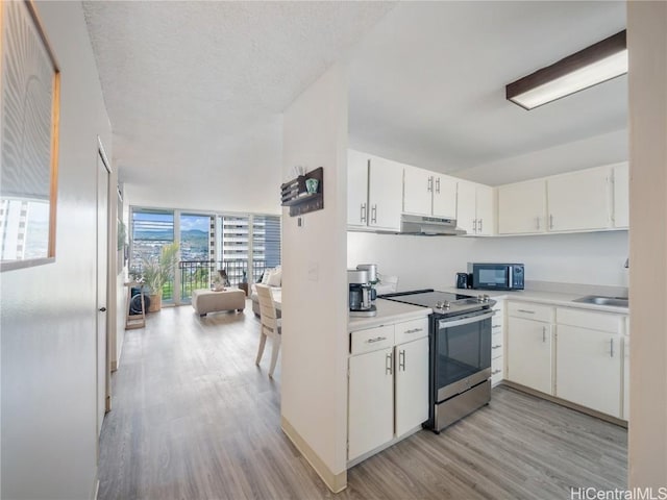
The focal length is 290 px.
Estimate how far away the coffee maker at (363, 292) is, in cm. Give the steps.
Endpoints: (361, 269), (362, 315)
Actual span ≈ 33.2 cm
Span in pixels = √((362 - 361)² + (315 - 269)²) = 46 px
Depth = focal length × actual span / span in pixels = 290 × 33.2 / 46 = 209.3 cm
